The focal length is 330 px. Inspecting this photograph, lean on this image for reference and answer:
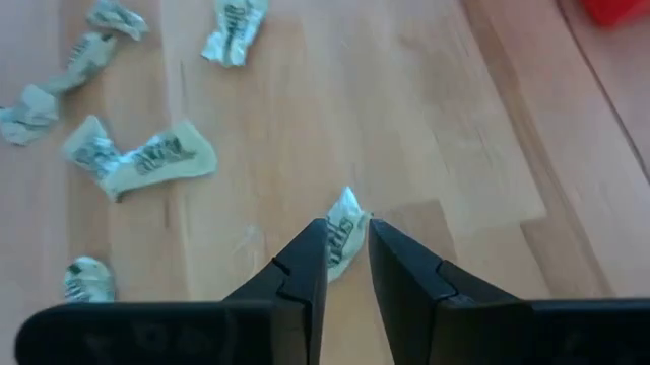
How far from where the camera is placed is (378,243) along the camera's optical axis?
9.5 cm

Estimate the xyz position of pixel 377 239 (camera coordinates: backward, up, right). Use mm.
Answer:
(-96, -17, 16)

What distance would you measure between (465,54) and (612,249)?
11.2cm

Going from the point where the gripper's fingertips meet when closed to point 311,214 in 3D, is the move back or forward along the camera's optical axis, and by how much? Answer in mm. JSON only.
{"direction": "forward", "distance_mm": 56}

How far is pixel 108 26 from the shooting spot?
0.707ft

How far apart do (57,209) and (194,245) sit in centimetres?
9.4

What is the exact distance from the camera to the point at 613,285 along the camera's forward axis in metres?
0.14

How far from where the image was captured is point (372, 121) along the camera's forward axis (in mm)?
172

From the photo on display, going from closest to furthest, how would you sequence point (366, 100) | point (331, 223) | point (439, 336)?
point (439, 336), point (331, 223), point (366, 100)

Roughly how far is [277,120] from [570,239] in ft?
0.49

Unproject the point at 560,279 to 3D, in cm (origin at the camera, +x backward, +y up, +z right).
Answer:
(-13.9, -4.2, 10.1)

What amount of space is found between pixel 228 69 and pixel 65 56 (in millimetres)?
124

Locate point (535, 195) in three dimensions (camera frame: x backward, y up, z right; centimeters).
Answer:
(-14.9, -0.7, 9.6)

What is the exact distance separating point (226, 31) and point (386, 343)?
0.19 meters

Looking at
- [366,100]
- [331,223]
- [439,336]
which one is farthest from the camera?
[366,100]

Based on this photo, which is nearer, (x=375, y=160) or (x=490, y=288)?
(x=490, y=288)

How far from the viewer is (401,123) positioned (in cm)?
16.9

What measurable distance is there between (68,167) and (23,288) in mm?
72

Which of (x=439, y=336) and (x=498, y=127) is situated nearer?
(x=439, y=336)

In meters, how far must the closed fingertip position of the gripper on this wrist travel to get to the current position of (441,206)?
0.07

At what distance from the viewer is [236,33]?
7.58 inches

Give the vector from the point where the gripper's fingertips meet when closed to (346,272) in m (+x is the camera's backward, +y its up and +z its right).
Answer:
(-0.047, -0.025, 0.001)

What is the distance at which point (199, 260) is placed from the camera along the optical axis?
0.17m

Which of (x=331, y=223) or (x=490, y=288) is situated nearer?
(x=490, y=288)

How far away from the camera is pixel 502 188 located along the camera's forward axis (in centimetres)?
15.2

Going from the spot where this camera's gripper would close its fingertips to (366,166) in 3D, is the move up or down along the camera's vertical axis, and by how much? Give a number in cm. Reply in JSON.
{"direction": "up", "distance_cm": 2.5}

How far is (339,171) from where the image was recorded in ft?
0.55
